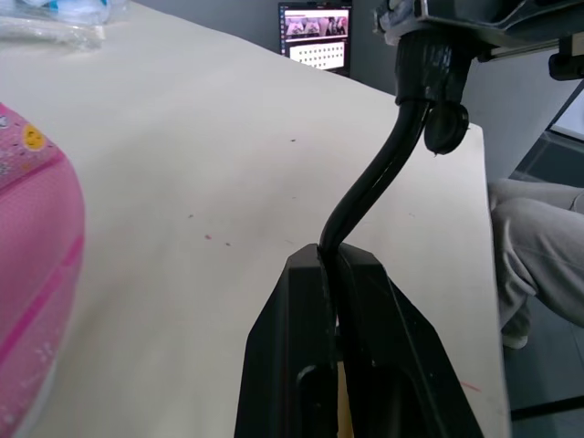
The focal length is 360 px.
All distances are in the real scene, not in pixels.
Going straight from the point at 510,252 to the point at 188,418 covers 29.9 inches.
The point at 401,307 appears at a camera distance of 2.7 inches.
Taking depth into account, the point at 401,307 and the point at 206,205 are 10.1 inches apart.
The additional distance from the camera to the point at 510,252, beyond the point at 206,205, is 17.3 inches.
Measured from the camera, the point at 326,39 is 32.6 inches away.
